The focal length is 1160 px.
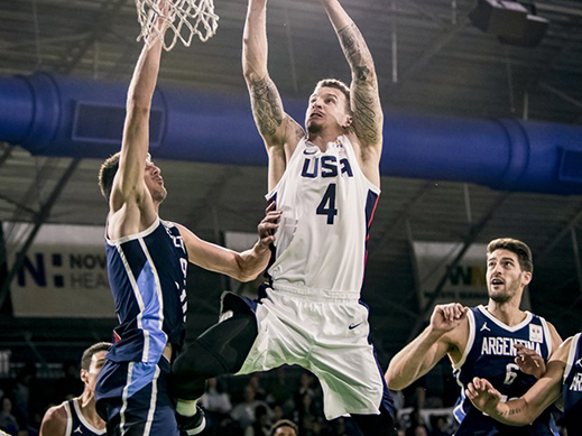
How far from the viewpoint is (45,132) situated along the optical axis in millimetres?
14020

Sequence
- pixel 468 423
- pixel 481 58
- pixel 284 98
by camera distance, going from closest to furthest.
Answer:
pixel 468 423 → pixel 284 98 → pixel 481 58

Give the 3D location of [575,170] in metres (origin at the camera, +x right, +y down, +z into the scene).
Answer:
(4.11, -0.68, 16.79)

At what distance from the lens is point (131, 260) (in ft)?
19.7

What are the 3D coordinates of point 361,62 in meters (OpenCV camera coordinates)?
(0.39, -0.86, 6.42)

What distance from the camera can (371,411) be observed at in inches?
240

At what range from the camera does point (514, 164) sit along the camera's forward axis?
16466 mm

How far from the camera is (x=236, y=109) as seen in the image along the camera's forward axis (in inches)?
596

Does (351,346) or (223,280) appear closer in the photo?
(351,346)

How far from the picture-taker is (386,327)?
2231 centimetres

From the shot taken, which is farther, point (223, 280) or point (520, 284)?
point (223, 280)

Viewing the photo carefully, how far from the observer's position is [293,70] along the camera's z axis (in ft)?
57.3

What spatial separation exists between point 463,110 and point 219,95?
675 centimetres

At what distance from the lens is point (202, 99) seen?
1503 cm

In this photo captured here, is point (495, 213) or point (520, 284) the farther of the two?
point (495, 213)

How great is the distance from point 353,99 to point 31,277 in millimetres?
13325

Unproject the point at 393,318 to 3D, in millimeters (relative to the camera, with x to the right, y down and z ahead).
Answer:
(1971, 1949, 22468)

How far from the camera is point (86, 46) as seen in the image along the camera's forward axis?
16.9 m

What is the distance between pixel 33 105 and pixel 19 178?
5.11 metres

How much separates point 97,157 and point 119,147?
354 mm

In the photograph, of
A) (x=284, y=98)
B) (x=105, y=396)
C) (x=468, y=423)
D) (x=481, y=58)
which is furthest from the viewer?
(x=481, y=58)

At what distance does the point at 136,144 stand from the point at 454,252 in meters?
16.6

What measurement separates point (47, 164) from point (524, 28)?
7.54 m
